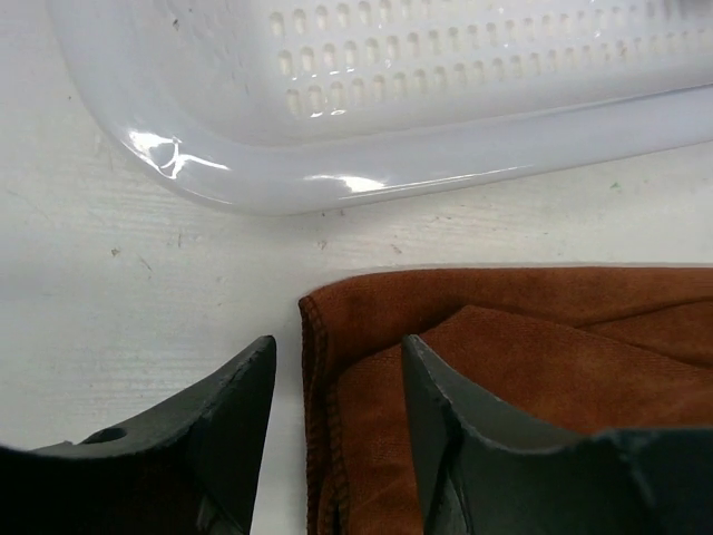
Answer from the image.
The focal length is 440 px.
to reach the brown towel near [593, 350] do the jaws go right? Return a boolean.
True
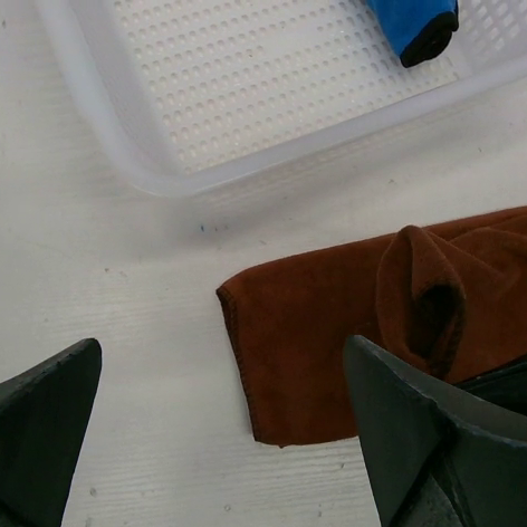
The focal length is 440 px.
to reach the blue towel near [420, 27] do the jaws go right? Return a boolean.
True
